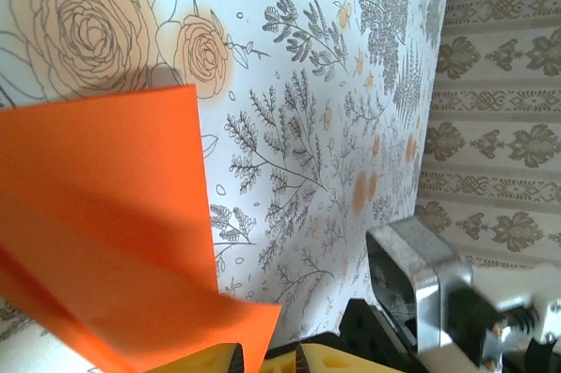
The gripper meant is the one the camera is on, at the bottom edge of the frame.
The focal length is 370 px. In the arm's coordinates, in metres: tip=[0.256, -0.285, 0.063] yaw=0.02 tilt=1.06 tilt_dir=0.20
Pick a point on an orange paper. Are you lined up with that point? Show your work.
Orange paper: pixel (85, 211)
Where the gripper would land if lowered vertically: (151, 318)
Offset right in the picture ≈ -0.016 m
Offset up in the picture ≈ 0.038 m
Picture right, in the arm's axes = (cos(yaw), sin(yaw)) = (cos(0.02), sin(0.02)) = (1.000, 0.020)
Picture up, in the arm's axes = (-sin(yaw), cos(yaw)) = (-0.020, 1.000)
Move = offset right × picture right + offset up × picture up = -0.016 × (1.000, 0.020) + 0.038 × (-0.020, 1.000) = (-0.017, 0.038) m
New position = tip + move = (0.256, -0.285) + (-0.017, 0.038) = (0.239, -0.247) m
Distance to move = √((-0.017)² + 0.038²) = 0.042 m
Lined up (within 0.02 m)? 0.042 ≥ 0.02, so no
